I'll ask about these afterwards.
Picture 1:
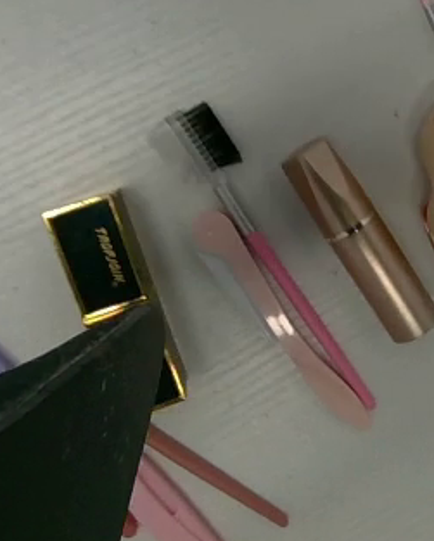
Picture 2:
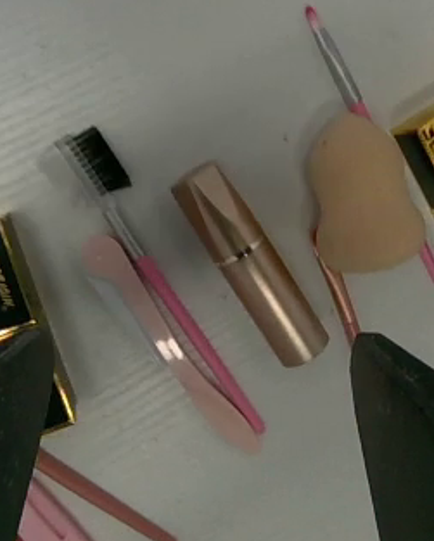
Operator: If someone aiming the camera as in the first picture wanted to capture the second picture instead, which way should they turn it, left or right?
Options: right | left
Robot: right
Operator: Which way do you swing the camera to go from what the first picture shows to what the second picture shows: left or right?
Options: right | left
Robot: right
